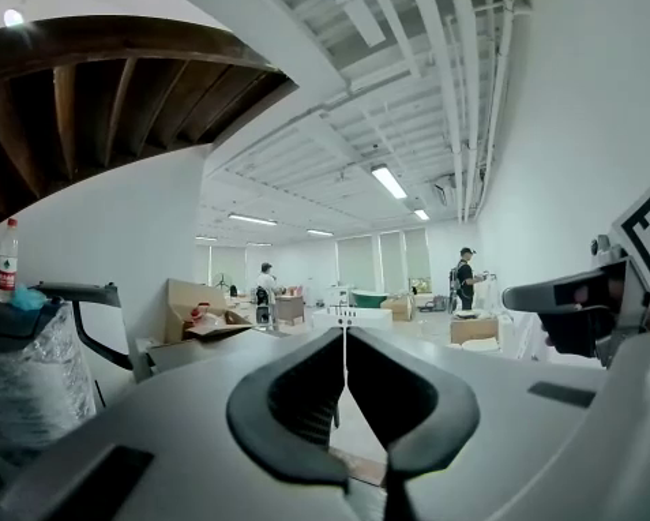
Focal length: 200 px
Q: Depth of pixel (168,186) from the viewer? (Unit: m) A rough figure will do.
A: 1.55 meters
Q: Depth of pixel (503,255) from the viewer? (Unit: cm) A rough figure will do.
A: 243 centimeters
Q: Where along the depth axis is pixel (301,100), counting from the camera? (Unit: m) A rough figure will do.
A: 1.18 meters
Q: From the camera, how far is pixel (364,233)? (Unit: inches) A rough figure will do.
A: 230 inches
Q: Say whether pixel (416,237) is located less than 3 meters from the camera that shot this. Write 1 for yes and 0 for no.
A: 0
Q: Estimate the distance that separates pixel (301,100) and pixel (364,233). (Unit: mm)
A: 4855 millimeters
